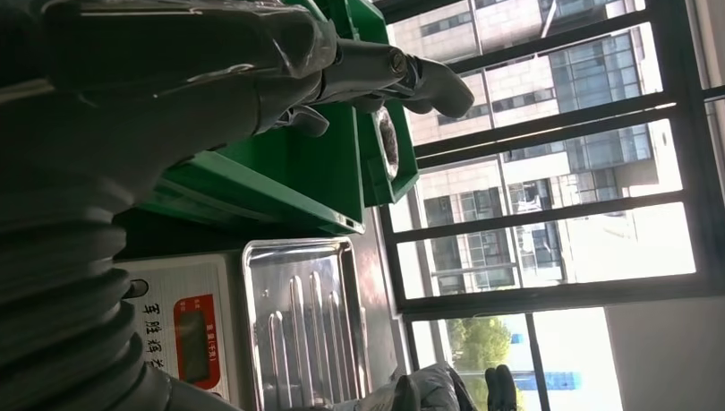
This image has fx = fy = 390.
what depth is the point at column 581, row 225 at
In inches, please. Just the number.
78.9

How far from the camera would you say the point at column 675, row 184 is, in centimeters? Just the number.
178.0

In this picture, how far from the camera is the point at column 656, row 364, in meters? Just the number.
1.851

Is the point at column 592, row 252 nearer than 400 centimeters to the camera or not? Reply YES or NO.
YES.

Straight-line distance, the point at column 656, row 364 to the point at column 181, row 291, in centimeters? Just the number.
232.9

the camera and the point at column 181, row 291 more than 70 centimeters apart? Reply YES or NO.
NO.

